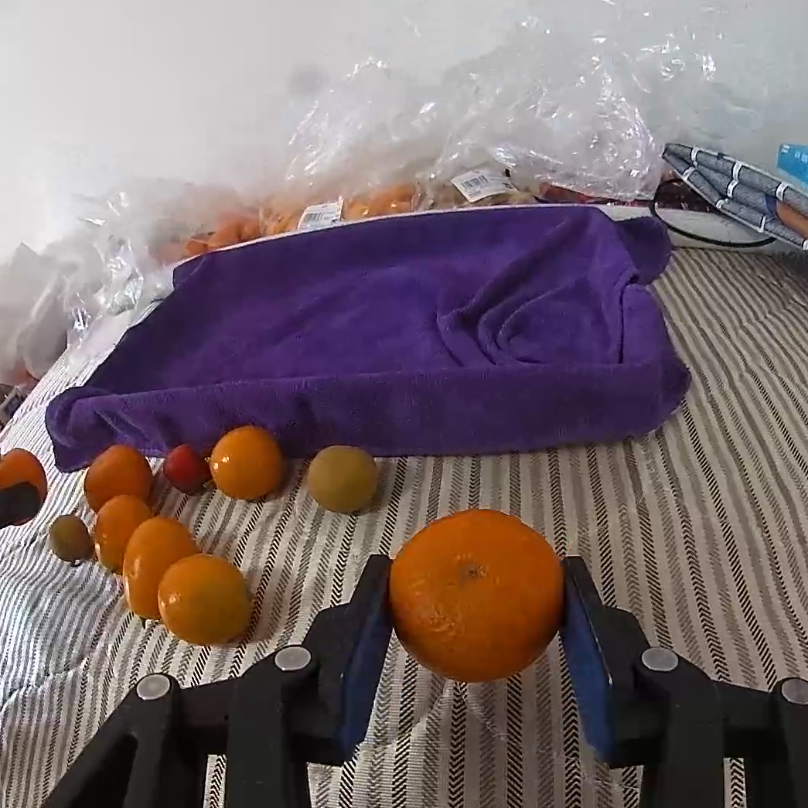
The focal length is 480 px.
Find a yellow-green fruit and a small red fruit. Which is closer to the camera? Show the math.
Yellow-green fruit: pixel (343, 477), depth ≈ 17.5 cm
Small red fruit: pixel (186, 468), depth ≈ 19.6 cm
Comparison: 17.5 < 19.6
Closer to the camera: yellow-green fruit
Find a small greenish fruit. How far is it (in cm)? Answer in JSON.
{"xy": [70, 537], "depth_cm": 17.2}
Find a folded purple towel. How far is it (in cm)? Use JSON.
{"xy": [390, 332], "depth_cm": 26.8}
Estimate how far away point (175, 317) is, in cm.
30.5
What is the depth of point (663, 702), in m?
0.07
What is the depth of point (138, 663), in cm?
13.8
